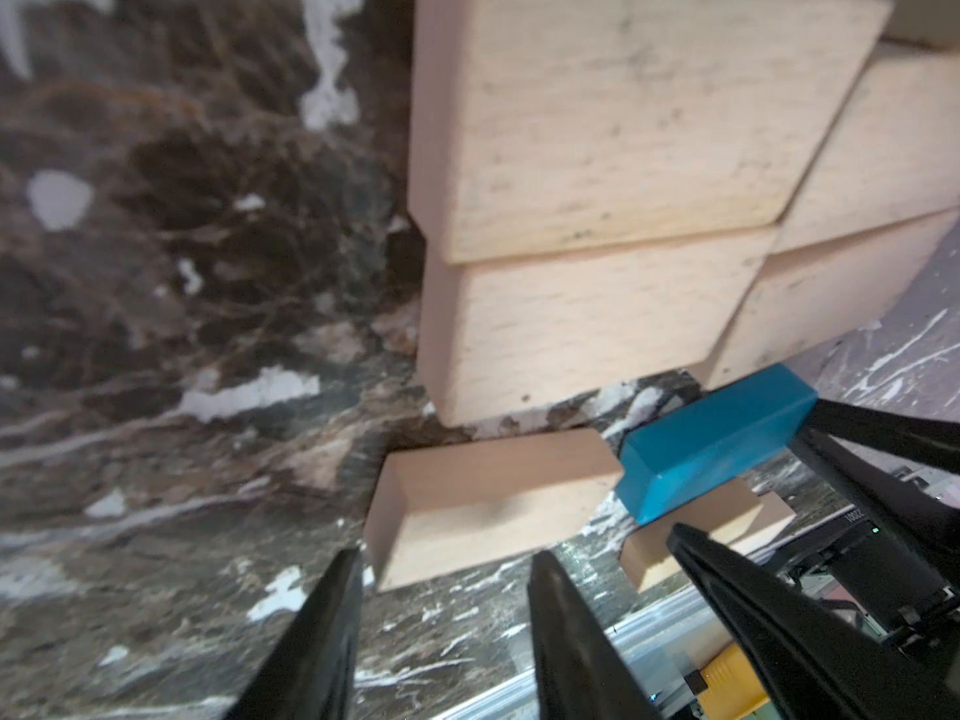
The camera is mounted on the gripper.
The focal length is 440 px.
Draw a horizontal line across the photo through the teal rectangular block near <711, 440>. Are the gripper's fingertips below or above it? Below
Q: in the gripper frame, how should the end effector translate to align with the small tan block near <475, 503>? Right by 0.006m; up by 0.018m
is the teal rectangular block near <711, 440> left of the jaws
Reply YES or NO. NO
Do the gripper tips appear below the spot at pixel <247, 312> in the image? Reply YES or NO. YES
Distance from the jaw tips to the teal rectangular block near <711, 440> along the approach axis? 0.036m
